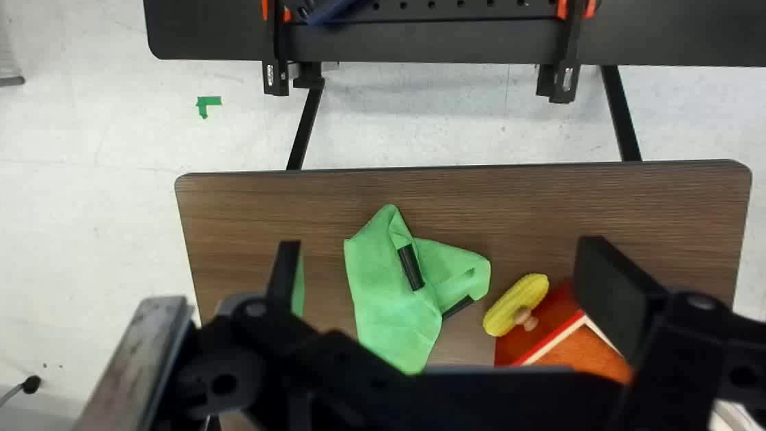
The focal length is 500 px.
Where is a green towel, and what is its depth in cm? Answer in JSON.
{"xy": [391, 297], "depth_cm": 57.2}
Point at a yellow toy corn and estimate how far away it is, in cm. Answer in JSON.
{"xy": [516, 303], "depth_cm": 54.7}
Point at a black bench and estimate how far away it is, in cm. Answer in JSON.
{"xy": [424, 43], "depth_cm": 52.0}
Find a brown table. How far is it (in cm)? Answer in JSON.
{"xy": [635, 208], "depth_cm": 50.8}
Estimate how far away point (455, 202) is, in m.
0.558
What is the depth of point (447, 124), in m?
1.238
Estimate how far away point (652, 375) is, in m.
0.085
